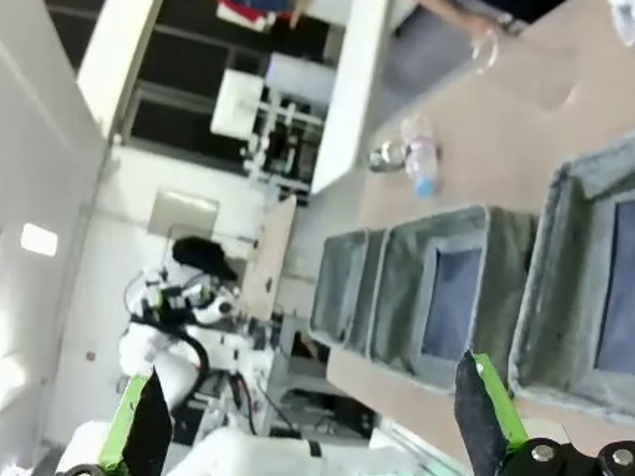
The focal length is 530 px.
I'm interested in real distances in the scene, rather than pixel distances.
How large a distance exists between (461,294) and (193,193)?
17.230ft

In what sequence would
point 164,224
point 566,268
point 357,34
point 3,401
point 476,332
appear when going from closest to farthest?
point 566,268 < point 476,332 < point 357,34 < point 3,401 < point 164,224

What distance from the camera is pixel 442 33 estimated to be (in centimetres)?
331.6

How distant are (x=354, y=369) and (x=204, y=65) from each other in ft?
17.222

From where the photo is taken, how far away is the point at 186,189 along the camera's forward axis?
18.717 feet

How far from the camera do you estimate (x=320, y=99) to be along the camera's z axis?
4.986 metres

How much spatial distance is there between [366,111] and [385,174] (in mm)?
1004

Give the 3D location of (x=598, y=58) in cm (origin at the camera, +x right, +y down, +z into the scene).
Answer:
(31.9, -20.1, 52.8)

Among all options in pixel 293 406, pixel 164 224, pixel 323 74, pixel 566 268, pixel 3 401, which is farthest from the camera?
pixel 164 224

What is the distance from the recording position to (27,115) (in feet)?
10.937

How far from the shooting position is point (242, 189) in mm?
5824

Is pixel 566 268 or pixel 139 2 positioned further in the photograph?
pixel 139 2

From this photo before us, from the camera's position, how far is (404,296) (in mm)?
827

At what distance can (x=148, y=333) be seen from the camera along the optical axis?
1.106m

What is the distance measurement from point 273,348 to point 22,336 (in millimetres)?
2672

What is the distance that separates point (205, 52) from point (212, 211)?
5.828 ft

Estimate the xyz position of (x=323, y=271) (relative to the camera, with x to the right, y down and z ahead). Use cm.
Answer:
(1.3, 7.3, 116.4)

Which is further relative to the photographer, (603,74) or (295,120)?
(295,120)

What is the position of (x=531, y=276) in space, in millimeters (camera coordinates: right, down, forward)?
(197, 35, 471)

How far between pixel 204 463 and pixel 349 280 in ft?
1.618

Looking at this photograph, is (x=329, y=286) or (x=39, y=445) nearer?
(x=329, y=286)

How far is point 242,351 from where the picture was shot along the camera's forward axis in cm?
260.1

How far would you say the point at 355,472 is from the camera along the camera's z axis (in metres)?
1.010
